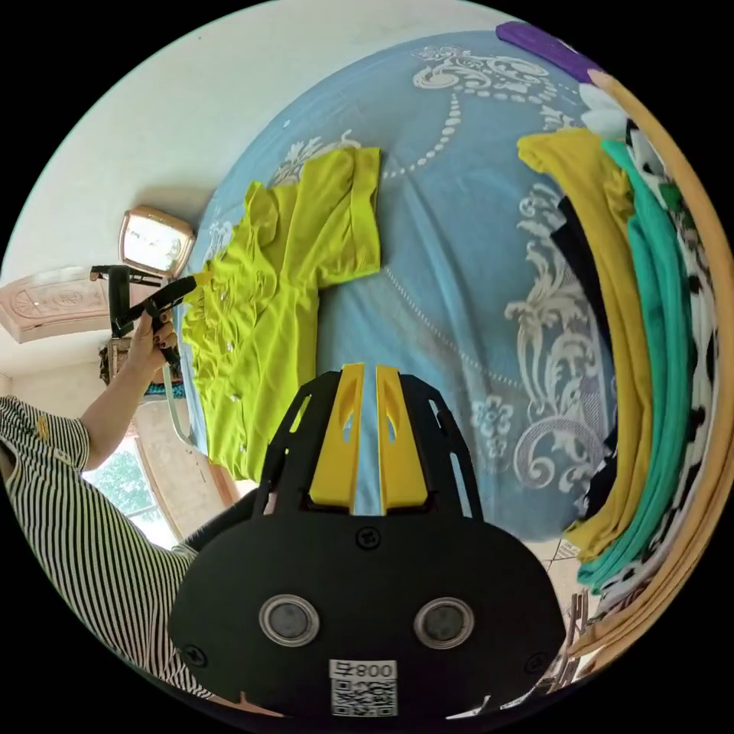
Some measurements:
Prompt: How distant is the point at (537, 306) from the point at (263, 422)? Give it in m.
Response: 0.412

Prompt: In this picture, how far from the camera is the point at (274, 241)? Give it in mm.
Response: 290

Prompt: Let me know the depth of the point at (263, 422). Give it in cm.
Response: 35.0

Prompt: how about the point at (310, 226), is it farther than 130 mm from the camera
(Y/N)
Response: Y

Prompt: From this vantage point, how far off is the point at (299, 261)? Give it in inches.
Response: 10.2

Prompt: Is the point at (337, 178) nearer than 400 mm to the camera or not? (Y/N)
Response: Y

